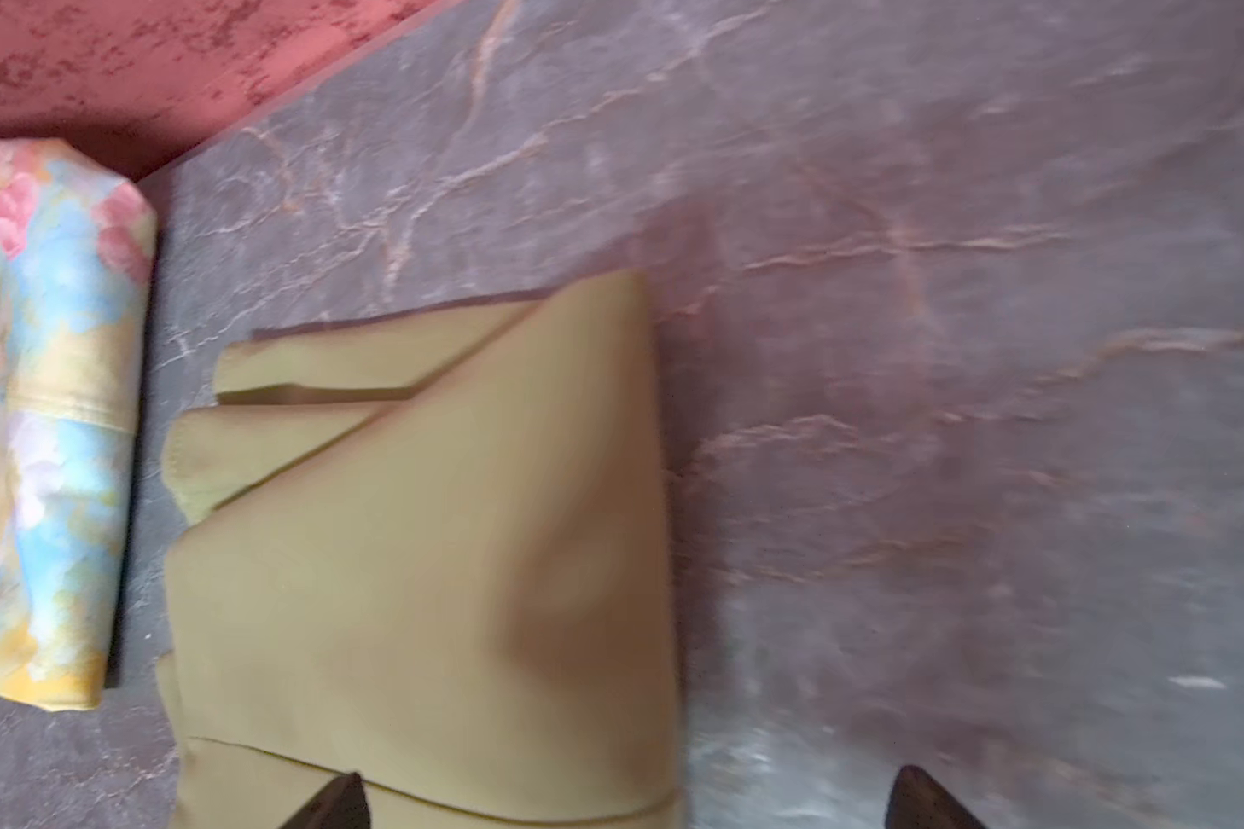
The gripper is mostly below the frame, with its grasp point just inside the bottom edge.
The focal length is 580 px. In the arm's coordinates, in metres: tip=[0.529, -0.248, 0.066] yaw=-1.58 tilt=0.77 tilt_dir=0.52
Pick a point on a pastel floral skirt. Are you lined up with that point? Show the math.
Pastel floral skirt: pixel (17, 411)
Going straight down, the gripper lands at: (716, 731)
Gap right in the picture ~ -0.304 m
Gap up in the picture ~ 0.103 m
Picture right, in the arm's axes = (cos(yaw), sin(yaw)) = (cos(-1.58), sin(-1.58)) = (-0.009, -1.000)
Picture up, in the arm's axes = (-sin(yaw), cos(yaw)) = (1.000, -0.009)
Move = gap right * picture right + gap up * picture up = -0.304 * (-0.009, -1.000) + 0.103 * (1.000, -0.009) = (0.106, 0.303) m
Goal = tip + move = (0.529, -0.248) + (0.106, 0.303) = (0.635, 0.055) m
Distance to move = sqrt(0.106**2 + 0.303**2) = 0.321 m
Lined up (within 0.02 m)? 0.321 >= 0.02, so no
